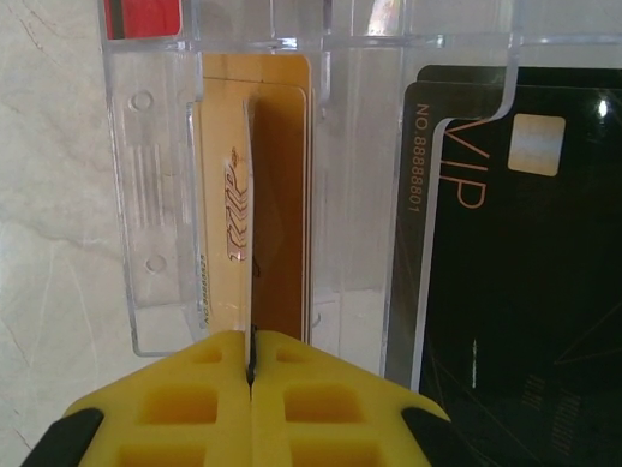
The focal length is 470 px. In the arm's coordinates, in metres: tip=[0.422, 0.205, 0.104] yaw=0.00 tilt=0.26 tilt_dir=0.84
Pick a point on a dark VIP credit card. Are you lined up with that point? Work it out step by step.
Dark VIP credit card: at (537, 275)
Going straight down, the gripper lands at: (235, 308)
Gap right in the picture ≈ 0.053 m
Gap up in the picture ≈ 0.017 m
Picture right, in the arm's axes = (cos(yaw), sin(yaw)) = (cos(0.00), sin(0.00)) = (1.000, 0.000)
Picture up, in the arm's axes = (-sin(yaw), cos(yaw)) = (0.000, 1.000)
Move = gap right × picture right + gap up × picture up = 0.053 × (1.000, 0.000) + 0.017 × (0.000, 1.000) = (0.053, 0.017) m
Target = tip + move = (0.422, 0.205) + (0.053, 0.017) = (0.475, 0.222) m
Distance to move = √(0.053² + 0.017²) = 0.056 m
Lined up (within 0.02 m)? 0.056 ≥ 0.02, so no
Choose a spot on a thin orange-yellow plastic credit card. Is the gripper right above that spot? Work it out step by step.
Thin orange-yellow plastic credit card: at (279, 216)
Going straight down, the gripper lands at: (235, 308)
Gap right in the picture ≈ 0.009 m
Gap up in the picture ≈ 0.023 m
Picture right, in the arm's axes = (cos(yaw), sin(yaw)) = (cos(0.00), sin(0.00)) = (1.000, 0.000)
Picture up, in the arm's axes = (-sin(yaw), cos(yaw)) = (0.000, 1.000)
Move = gap right × picture right + gap up × picture up = 0.009 × (1.000, 0.000) + 0.023 × (0.000, 1.000) = (0.009, 0.023) m
Target = tip + move = (0.422, 0.205) + (0.009, 0.023) = (0.431, 0.228) m
Distance to move = √(0.009² + 0.023²) = 0.025 m
Lined up (within 0.02 m)? 0.025 ≥ 0.02, so no
